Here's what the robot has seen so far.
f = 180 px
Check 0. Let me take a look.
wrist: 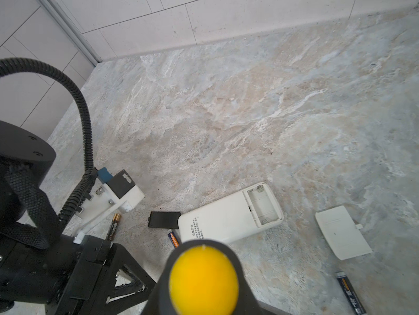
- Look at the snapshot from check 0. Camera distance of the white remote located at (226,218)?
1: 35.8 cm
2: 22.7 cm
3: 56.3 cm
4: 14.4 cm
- 2
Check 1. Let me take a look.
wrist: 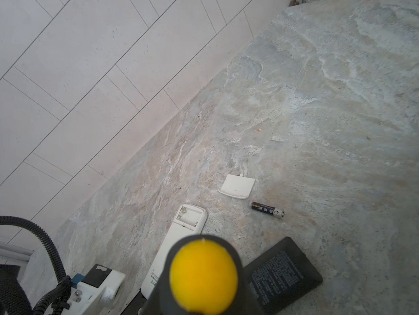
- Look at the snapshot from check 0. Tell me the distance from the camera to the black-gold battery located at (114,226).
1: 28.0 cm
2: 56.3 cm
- 1
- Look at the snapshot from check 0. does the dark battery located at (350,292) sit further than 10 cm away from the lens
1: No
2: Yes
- 2
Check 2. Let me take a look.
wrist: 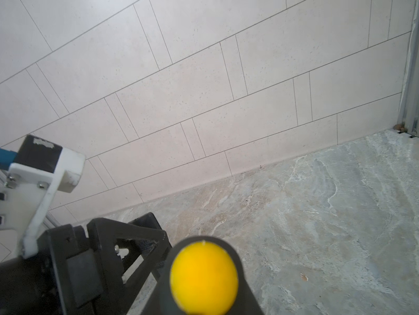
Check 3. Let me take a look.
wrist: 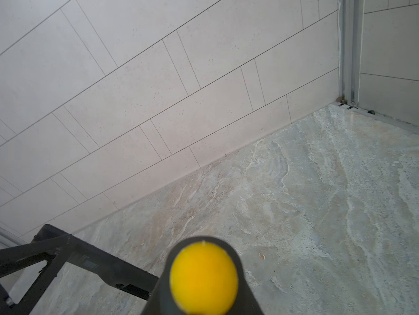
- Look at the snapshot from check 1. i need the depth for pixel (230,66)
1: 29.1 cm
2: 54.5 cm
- 2
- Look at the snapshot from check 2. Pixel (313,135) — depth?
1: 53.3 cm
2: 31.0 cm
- 1
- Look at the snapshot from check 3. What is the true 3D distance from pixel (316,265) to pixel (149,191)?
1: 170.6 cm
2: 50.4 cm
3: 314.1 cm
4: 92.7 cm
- 2
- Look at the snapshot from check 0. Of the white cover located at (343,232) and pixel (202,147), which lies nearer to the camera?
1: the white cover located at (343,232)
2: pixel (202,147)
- 1
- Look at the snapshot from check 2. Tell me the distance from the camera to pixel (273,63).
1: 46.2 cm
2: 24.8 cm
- 1
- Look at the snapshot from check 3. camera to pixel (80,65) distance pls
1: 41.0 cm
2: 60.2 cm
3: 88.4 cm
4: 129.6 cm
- 1
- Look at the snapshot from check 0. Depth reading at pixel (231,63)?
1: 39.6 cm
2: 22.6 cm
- 1
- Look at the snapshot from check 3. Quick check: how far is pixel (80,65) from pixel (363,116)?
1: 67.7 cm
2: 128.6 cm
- 1
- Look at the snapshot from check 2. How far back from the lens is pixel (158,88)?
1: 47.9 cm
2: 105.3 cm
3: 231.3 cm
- 1
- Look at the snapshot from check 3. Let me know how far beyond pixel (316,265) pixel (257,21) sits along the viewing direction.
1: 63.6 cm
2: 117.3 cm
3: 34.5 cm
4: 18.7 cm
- 4
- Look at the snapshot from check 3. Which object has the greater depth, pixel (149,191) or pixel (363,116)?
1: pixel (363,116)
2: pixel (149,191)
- 2
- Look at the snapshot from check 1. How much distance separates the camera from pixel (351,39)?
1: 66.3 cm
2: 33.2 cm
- 2
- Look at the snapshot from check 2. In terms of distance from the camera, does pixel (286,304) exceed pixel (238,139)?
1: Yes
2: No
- 2
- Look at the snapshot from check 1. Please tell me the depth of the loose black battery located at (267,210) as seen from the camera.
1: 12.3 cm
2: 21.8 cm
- 2
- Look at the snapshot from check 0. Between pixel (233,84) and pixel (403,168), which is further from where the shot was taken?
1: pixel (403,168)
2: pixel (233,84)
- 2
